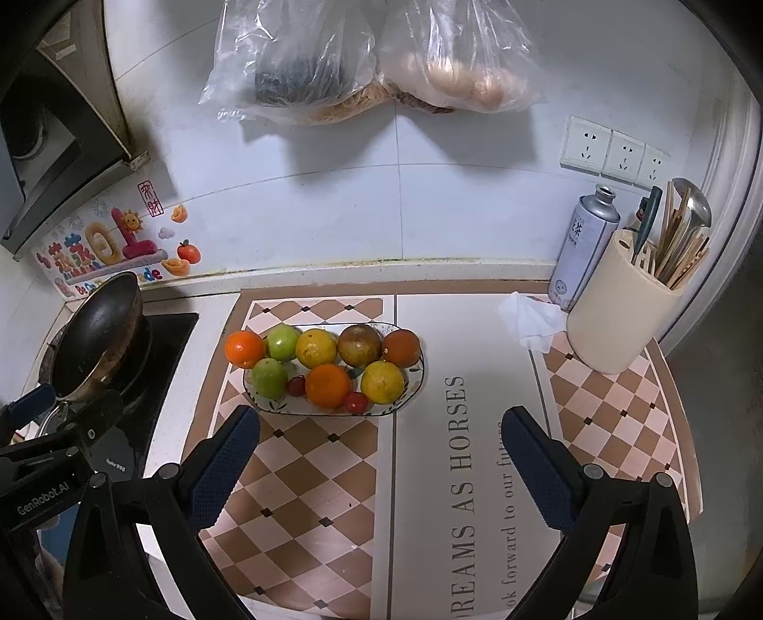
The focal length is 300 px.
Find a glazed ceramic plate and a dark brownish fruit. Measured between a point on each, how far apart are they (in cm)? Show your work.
Glazed ceramic plate: pixel (290, 405), depth ≈ 39.8 cm
Dark brownish fruit: pixel (358, 345), depth ≈ 39.8 cm
Difference across the image ≈ 13.3 cm
Depth difference = 39.8 - 39.8 = 0.0 cm
Distance = √(difference across the image² + depth difference²) = √(13.3² + 0.0²) = 13.3 cm
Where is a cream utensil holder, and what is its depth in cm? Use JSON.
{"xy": [623, 304], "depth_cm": 30.3}
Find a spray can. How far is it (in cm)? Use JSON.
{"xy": [594, 218], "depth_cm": 33.8}
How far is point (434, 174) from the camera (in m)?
0.398
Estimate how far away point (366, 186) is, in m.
0.419
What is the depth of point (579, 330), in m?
0.407
